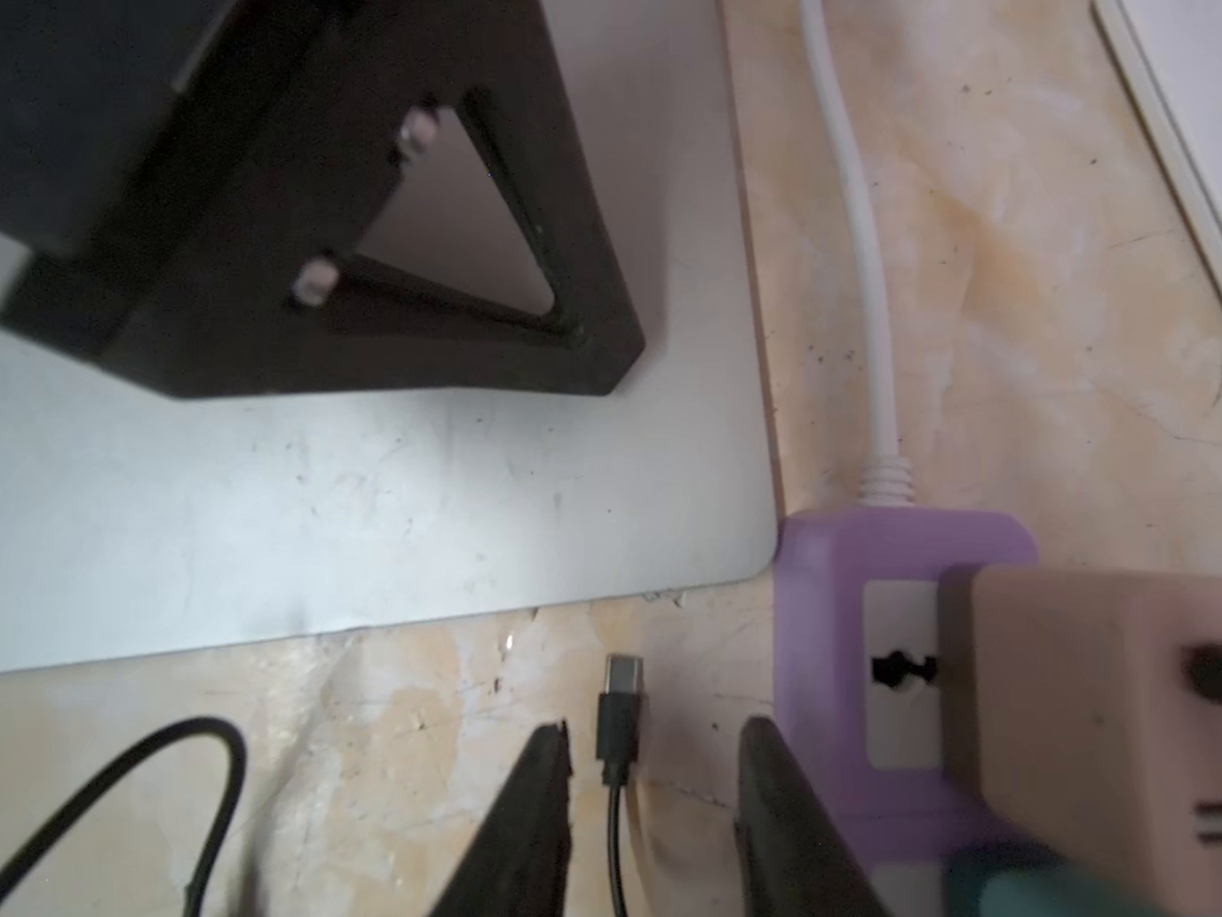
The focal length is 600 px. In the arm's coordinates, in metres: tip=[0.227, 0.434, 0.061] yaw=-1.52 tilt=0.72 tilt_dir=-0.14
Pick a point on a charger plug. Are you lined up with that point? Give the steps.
Charger plug: at (620, 681)
Going straight down, the gripper lands at: (620, 724)
Error right in the picture ≈ 0.000 m
Error up in the picture ≈ 0.007 m
Picture right, in the arm's axes = (cos(yaw), sin(yaw)) = (cos(-1.52), sin(-1.52)) = (0.051, -0.999)
Picture up, in the arm's axes = (-sin(yaw), cos(yaw)) = (0.999, 0.051)
Move = error right · picture right + error up · picture up = 0.000 · (0.051, -0.999) + 0.007 · (0.999, 0.051) = (0.007, 0.000) m
Goal = tip + move = (0.227, 0.434) + (0.007, 0.000) = (0.234, 0.434) m
Length of the move = √(0.007² + 0.000²) = 0.007 m
Lined up (within 0.02 m)? 0.007 < 0.02, so yes
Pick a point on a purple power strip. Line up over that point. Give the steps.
Purple power strip: at (811, 614)
Going straight down, the gripper lands at: (620, 724)
Error right in the picture ≈ 0.039 m
Error up in the picture ≈ 0.022 m
Picture right, in the arm's axes = (cos(yaw), sin(yaw)) = (cos(-1.52), sin(-1.52)) = (0.051, -0.999)
Picture up, in the arm's axes = (-sin(yaw), cos(yaw)) = (0.999, 0.051)
Move = error right · picture right + error up · picture up = 0.039 · (0.051, -0.999) + 0.022 · (0.999, 0.051) = (0.024, -0.038) m
Goal = tip + move = (0.227, 0.434) + (0.024, -0.038) = (0.251, 0.396) m
Length of the move = √(0.024² + (-0.038)²) = 0.045 m
Lined up already (within 0.02 m)? 0.045 ≥ 0.02, so no
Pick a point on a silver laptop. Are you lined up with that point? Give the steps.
Silver laptop: at (250, 510)
Going straight down, the gripper lands at: (620, 724)
Error right in the picture ≈ -0.080 m
Error up in the picture ≈ 0.041 m
Picture right, in the arm's axes = (cos(yaw), sin(yaw)) = (cos(-1.52), sin(-1.52)) = (0.051, -0.999)
Picture up, in the arm's axes = (-sin(yaw), cos(yaw)) = (0.999, 0.051)
Move = error right · picture right + error up · picture up = -0.080 · (0.051, -0.999) + 0.041 · (0.999, 0.051) = (0.037, 0.082) m
Goal = tip + move = (0.227, 0.434) + (0.037, 0.082) = (0.264, 0.516) m
Length of the move = √(0.037² + 0.082²) = 0.090 m
Lined up (within 0.02 m)? 0.090 ≥ 0.02, so no
